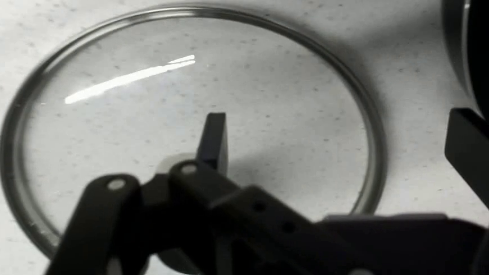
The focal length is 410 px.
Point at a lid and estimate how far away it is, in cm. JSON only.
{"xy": [168, 64], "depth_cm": 27.1}
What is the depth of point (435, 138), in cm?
32.0
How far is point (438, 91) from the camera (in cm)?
30.0
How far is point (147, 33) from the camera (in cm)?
26.0
